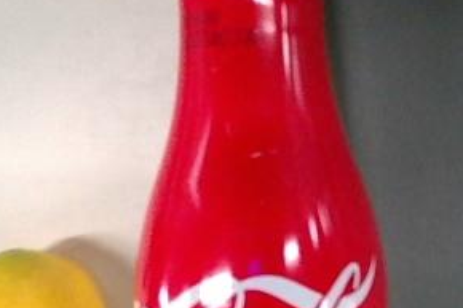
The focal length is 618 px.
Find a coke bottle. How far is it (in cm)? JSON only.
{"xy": [262, 289], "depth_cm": 10.0}
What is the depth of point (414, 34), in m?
0.222
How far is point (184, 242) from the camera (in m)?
0.104
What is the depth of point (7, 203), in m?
0.233
